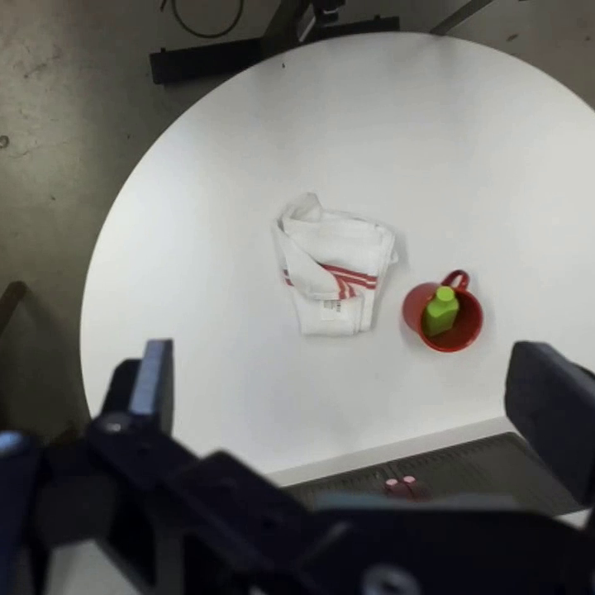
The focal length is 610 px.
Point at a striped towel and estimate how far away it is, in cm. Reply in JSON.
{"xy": [354, 240], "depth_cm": 84.4}
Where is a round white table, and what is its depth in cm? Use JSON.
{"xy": [205, 248], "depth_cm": 87.9}
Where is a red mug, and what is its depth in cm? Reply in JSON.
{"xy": [415, 307], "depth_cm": 86.7}
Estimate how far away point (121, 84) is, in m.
1.588
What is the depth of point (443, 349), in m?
0.839
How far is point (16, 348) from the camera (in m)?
1.718
